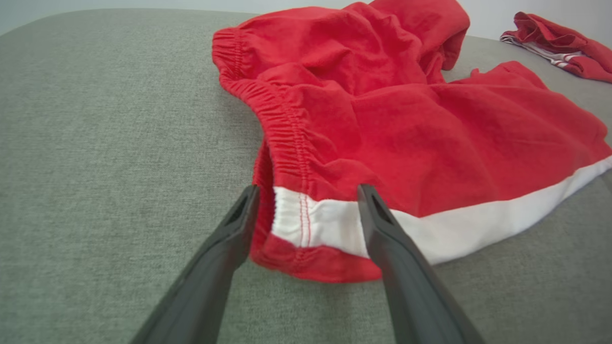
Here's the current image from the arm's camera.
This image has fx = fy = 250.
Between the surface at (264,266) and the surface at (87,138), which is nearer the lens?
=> the surface at (264,266)
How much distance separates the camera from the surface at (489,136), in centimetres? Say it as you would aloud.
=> sixteen centimetres
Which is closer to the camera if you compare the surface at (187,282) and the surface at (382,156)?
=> the surface at (187,282)
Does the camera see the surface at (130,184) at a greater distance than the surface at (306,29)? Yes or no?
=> no
